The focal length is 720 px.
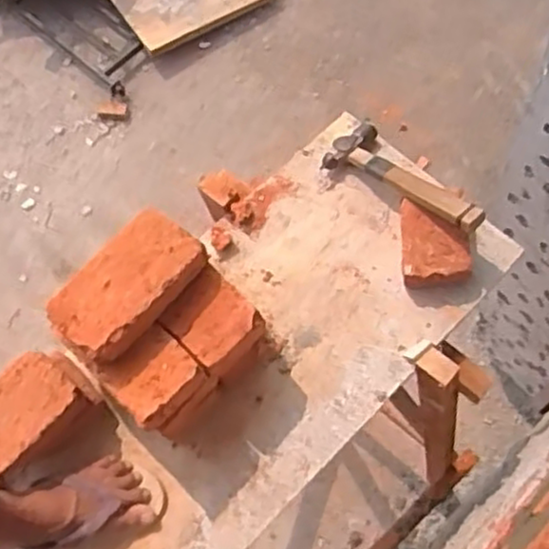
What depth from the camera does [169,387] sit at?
950 mm

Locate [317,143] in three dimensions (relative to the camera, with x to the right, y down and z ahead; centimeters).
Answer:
(7.5, -22.5, 122.7)

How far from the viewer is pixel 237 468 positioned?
3.441 ft

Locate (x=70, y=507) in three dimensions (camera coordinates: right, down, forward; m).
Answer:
(-0.262, 0.302, 0.996)

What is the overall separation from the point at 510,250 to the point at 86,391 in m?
0.671

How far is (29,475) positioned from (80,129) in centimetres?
195.7

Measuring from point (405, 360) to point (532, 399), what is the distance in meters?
1.224

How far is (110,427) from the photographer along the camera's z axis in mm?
1089

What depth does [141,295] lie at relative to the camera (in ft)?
3.101

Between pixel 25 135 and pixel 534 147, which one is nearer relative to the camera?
pixel 534 147

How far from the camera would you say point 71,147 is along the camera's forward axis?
277.5 cm

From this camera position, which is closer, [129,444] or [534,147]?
[129,444]

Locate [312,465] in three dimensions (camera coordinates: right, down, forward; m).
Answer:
(0.056, 0.271, 1.047)

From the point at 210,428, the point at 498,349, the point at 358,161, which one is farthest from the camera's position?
the point at 498,349

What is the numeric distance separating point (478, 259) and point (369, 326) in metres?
0.205

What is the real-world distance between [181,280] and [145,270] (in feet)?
0.163

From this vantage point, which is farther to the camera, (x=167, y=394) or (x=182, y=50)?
(x=182, y=50)

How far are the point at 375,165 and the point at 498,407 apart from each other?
4.271 ft

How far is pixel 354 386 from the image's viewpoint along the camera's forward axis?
3.533ft

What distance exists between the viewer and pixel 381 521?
2117 millimetres

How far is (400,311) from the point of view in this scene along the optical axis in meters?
1.108

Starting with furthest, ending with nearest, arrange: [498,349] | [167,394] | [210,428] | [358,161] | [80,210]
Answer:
[80,210], [498,349], [358,161], [210,428], [167,394]

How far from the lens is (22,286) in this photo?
2581 mm
